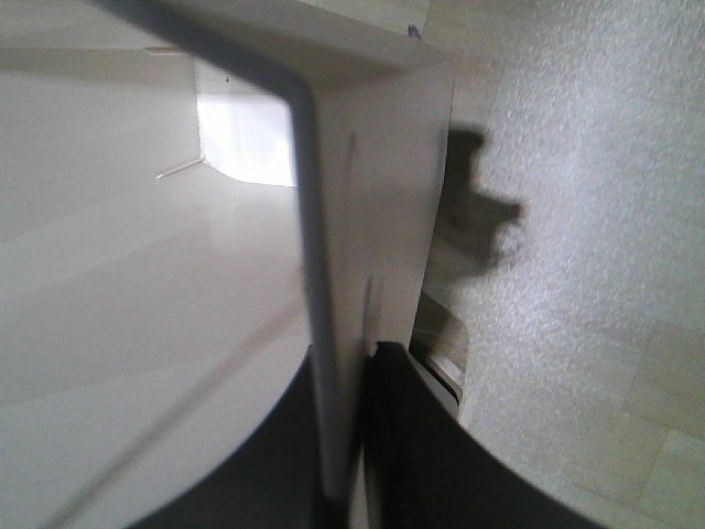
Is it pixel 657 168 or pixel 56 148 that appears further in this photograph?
pixel 657 168

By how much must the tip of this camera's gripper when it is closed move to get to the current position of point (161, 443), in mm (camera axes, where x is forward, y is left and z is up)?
(123, 85, -57)

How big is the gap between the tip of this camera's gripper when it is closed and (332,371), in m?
0.023

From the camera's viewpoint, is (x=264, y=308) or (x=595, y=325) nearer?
(x=264, y=308)

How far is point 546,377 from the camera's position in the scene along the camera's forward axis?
721 mm

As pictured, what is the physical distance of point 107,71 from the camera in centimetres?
41.6

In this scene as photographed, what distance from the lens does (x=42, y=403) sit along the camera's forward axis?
262 millimetres

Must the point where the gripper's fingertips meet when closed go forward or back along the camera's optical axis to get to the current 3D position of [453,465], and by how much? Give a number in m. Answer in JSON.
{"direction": "back", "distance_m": 0.049}

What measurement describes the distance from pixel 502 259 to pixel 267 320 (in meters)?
0.435

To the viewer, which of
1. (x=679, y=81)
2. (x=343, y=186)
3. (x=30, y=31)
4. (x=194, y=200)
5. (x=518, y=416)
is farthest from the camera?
(x=518, y=416)

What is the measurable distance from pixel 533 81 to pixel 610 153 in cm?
12.6

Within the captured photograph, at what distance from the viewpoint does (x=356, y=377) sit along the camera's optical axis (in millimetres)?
109

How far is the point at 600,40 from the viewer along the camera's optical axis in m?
0.633

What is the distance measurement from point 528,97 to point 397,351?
632 millimetres

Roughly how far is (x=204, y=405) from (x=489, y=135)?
0.542 m

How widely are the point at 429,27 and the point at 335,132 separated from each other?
657 millimetres

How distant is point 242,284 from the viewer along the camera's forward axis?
0.439m

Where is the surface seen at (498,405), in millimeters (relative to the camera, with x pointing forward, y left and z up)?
(754, -198, -218)

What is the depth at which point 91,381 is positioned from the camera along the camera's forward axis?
282 mm

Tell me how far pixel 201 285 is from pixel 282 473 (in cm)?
36.5

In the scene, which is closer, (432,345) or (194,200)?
(194,200)

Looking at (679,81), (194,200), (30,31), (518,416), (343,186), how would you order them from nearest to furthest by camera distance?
1. (343,186)
2. (30,31)
3. (194,200)
4. (679,81)
5. (518,416)

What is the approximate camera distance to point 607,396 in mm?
704

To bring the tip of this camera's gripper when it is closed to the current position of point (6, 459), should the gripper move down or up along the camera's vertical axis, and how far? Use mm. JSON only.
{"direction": "down", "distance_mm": 58}

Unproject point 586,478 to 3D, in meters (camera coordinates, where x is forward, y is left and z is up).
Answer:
(0.731, -0.308, -0.308)

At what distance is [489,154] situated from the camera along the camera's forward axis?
0.705 meters

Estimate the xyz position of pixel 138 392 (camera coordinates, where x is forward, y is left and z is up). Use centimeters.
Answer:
(27.4, 10.7, -7.3)
